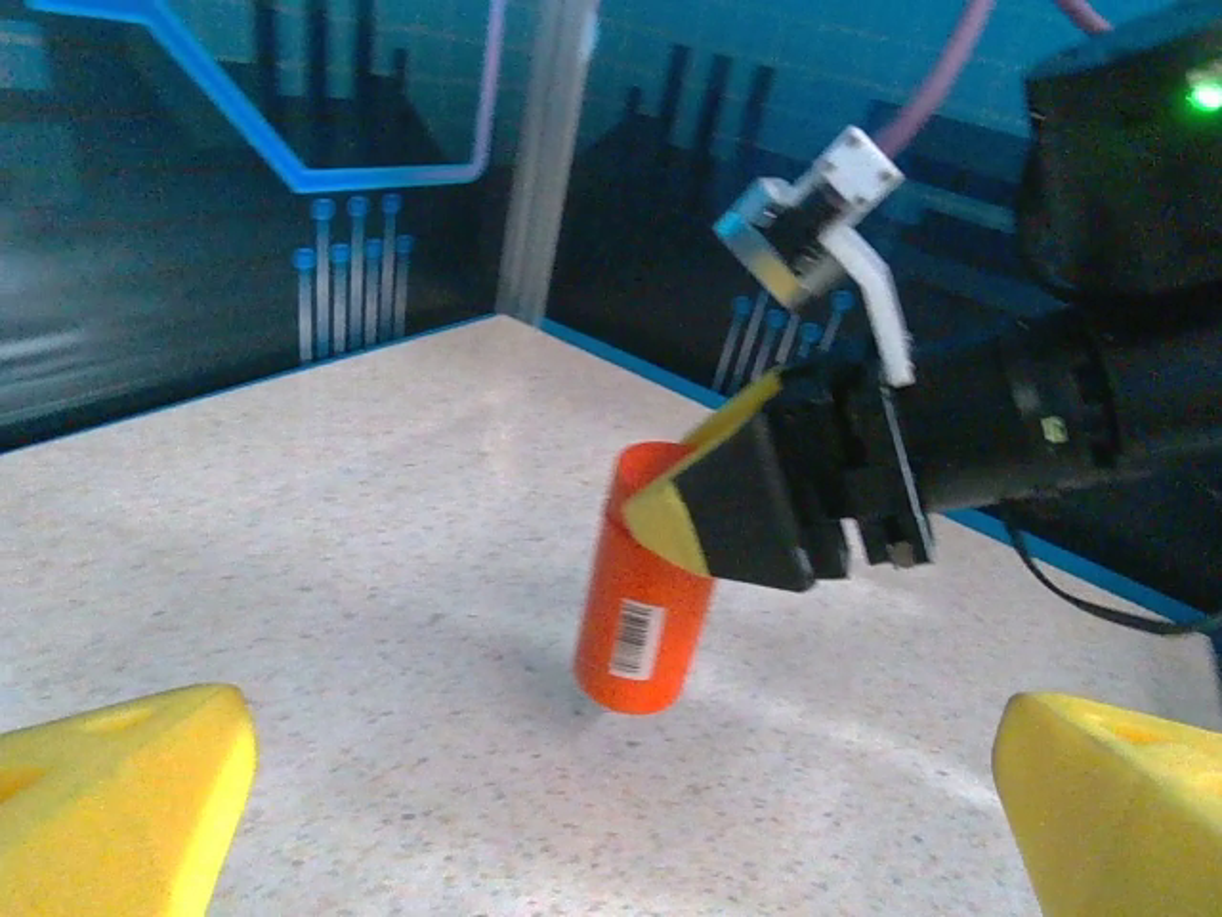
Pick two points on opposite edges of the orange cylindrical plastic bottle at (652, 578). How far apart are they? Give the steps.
Physical size ≈ 4.8 cm
Opposite edges: (594, 567), (710, 590)
Size in pixels = √((710 − 594)² + (590 − 567)²) = 118 px
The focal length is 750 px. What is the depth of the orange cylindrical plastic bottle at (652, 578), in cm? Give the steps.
Distance = focal length × physical size / size in pixels = 750 × 4.8 / 118 = 30.5 cm
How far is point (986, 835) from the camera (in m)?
0.363
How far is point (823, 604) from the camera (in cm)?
49.8
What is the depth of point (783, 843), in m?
0.338
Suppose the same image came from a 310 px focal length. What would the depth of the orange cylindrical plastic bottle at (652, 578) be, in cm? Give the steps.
Distance = focal length × physical size / size in pixels = 310 × 4.8 / 118 = 12.6 cm
